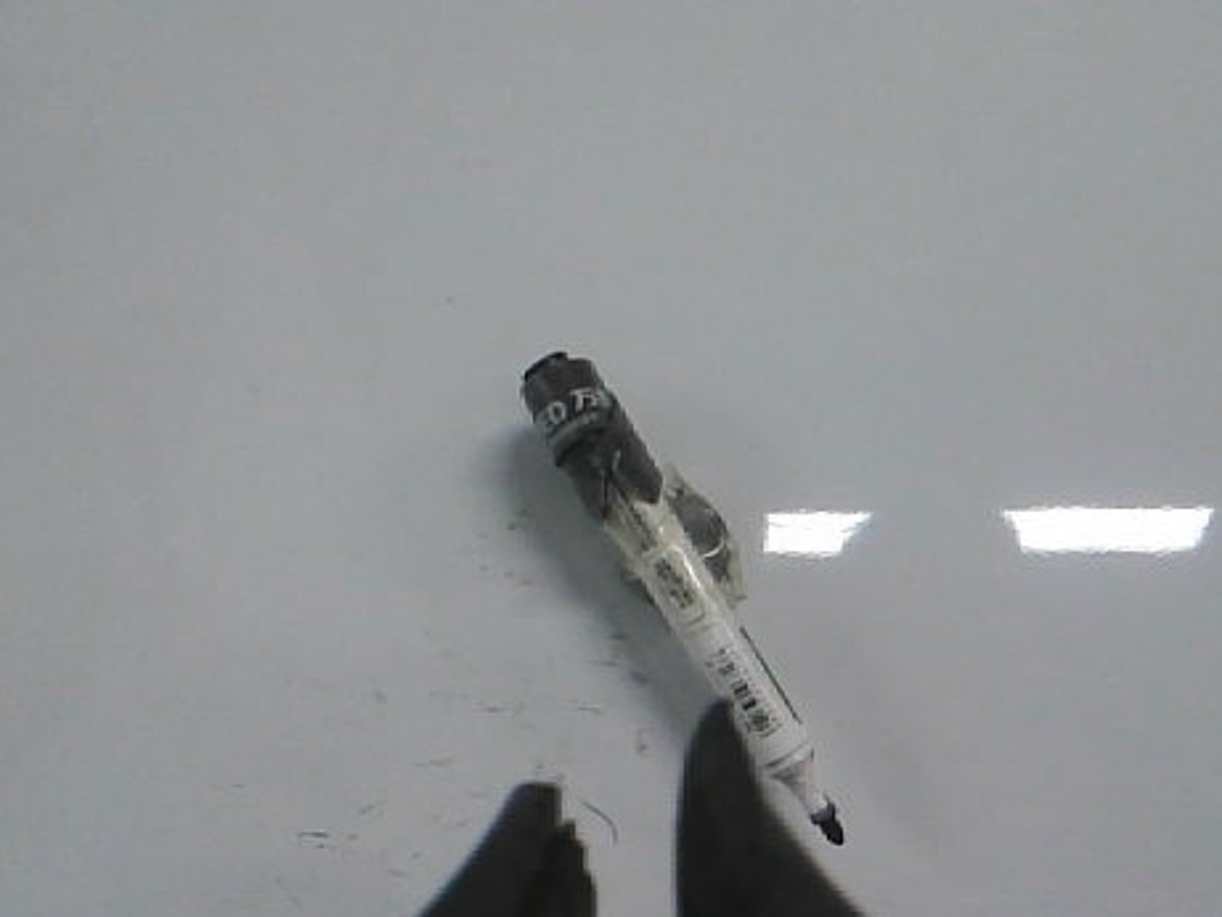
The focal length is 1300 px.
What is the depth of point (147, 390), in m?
0.34
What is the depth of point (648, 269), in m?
0.34
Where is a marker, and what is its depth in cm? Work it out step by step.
Pixel: (669, 531)
Endpoints: (546, 356), (813, 751)
Apparent size = √((813 − 546)² + (751 − 356)²) = 477 px
Real size ≈ 11.5 cm
Depth = focal length × real size / apparent size = 1300 × 11.5 / 477 = 31.3 cm
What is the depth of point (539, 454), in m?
0.34
